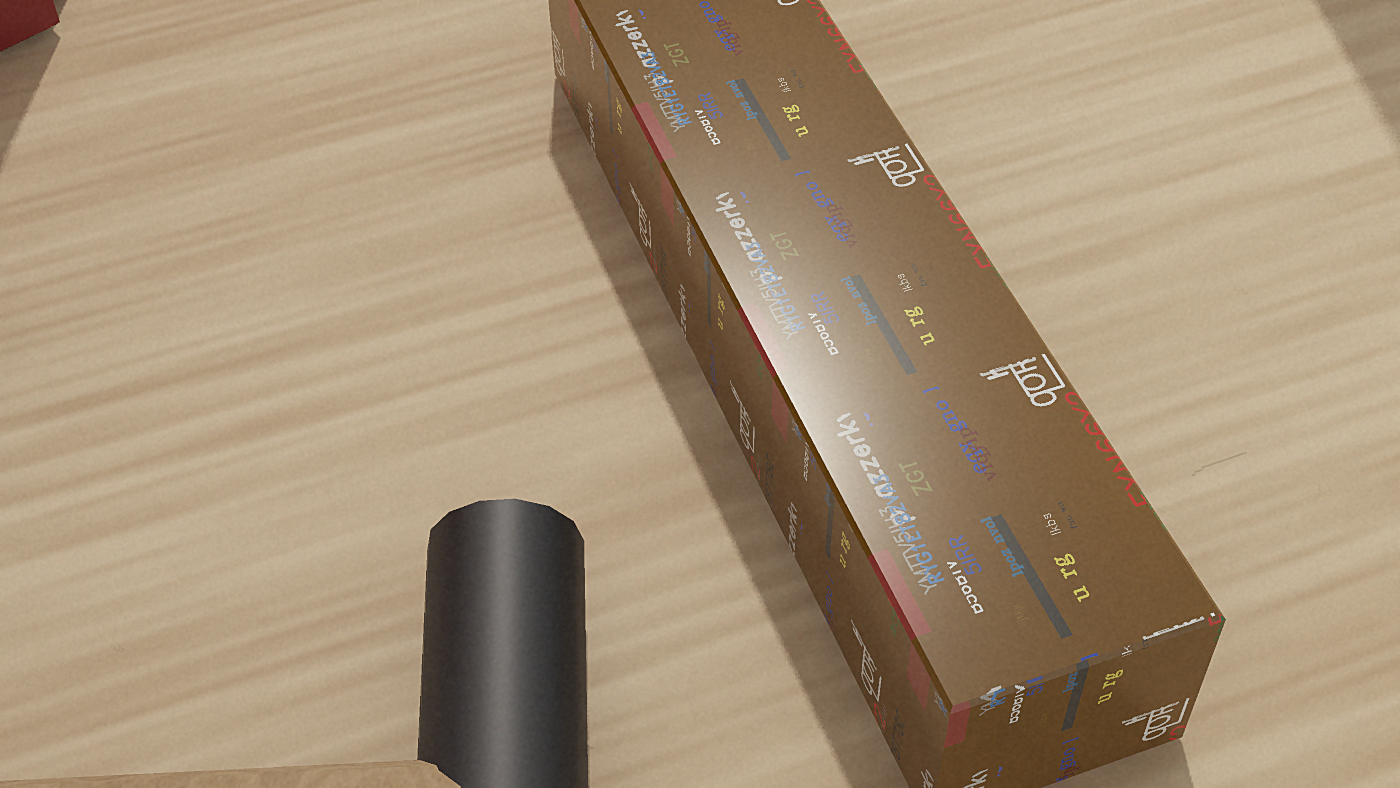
Depth to pixel (959, 315), please. Tell me briefly.
Along the camera's viewing axis, pixel (959, 315) is 13.0 in out.
Tell me how far it is between pixel (342, 549) and pixel (959, 315). Tell me briefly.
The 3D distance between pixel (342, 549) and pixel (959, 315) comes to 4.6 in.
How far back from the lens is pixel (342, 549)? Tell me briefly.
The camera sees pixel (342, 549) at a depth of 13.6 in.
Between pixel (843, 177) and pixel (514, 293), how far is it? Tell me briefly.
As the crow flies, pixel (514, 293) to pixel (843, 177) is 2.9 in.
